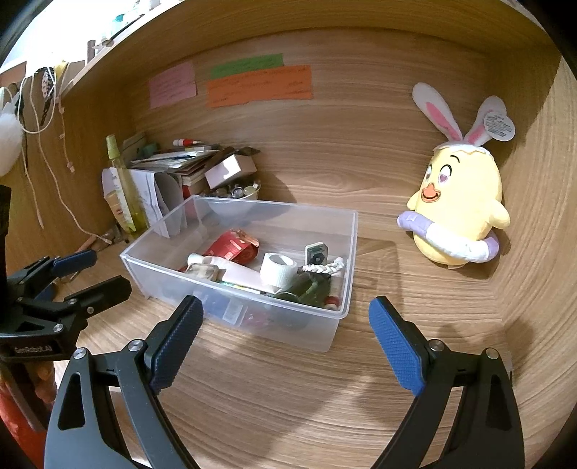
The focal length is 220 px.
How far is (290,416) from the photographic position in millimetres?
146

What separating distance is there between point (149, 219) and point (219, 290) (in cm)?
31.5

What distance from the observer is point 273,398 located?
16.1 cm

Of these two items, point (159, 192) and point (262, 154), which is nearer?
point (159, 192)

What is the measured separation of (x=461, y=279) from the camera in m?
0.246

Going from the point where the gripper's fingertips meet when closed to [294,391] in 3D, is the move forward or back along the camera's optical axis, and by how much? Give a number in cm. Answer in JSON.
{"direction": "forward", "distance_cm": 3.7}

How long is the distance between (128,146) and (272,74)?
345 millimetres

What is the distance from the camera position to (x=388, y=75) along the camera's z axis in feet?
0.836

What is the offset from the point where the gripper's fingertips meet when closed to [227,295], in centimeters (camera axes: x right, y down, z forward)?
(-5.0, 1.1, 5.2)

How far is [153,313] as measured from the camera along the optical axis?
0.793 feet

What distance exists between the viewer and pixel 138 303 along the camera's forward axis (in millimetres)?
254

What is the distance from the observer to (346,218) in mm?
278

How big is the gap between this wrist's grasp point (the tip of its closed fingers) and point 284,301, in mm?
37

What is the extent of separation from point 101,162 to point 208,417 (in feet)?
1.833

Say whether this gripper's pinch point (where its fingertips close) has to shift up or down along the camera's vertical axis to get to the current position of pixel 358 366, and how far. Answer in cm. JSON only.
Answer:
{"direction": "down", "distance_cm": 8.5}

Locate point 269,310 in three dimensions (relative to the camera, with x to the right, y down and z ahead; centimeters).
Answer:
(-1.2, 5.8, 17.4)

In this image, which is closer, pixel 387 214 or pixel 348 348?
pixel 348 348

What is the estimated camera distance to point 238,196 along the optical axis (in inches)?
14.89

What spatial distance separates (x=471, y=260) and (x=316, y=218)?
0.686 feet

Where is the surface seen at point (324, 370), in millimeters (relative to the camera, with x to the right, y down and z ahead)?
(38, 123, 181)

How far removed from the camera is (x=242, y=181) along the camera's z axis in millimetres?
406

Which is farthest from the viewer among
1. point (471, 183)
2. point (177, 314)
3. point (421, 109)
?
point (421, 109)

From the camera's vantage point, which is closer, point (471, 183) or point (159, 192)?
point (471, 183)

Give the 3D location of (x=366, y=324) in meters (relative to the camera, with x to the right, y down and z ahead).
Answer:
(0.090, 0.092, 0.219)

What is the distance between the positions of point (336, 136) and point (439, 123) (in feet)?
0.593

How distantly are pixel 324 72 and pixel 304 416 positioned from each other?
45.1cm

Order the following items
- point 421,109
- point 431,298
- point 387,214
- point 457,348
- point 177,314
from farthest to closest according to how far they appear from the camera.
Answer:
point 387,214 > point 421,109 > point 431,298 > point 457,348 > point 177,314
